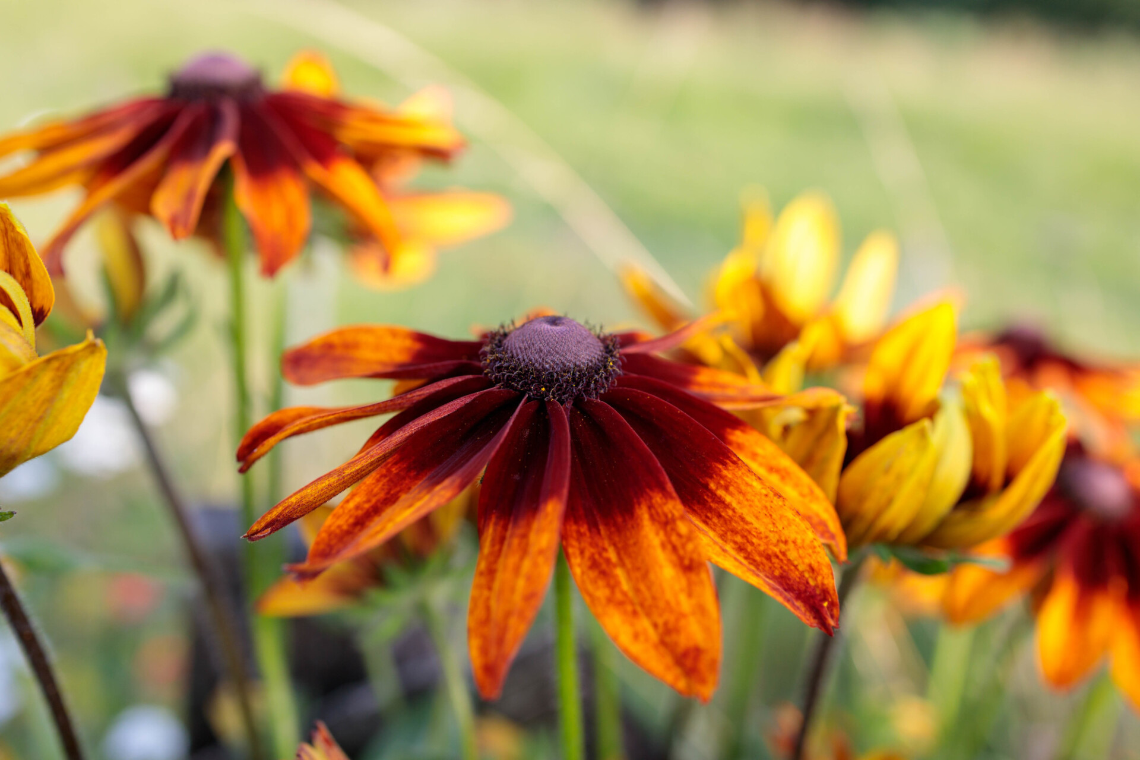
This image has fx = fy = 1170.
the flower center disc at x=552, y=359 distance from lens: 15.7 cm.
the spot at x=899, y=364 farther than the speckled orange petal at x=640, y=555 by: 4.4 cm.
estimated depth of the spot at x=445, y=423: 15.3 cm.
the spot at x=599, y=548 distance from viewpoint: 14.1 cm.
the spot at x=597, y=374 distance from viewpoint: 16.1 cm.
d(the speckled orange petal at x=640, y=555, the flower center disc at x=552, y=359): 3.2 cm.
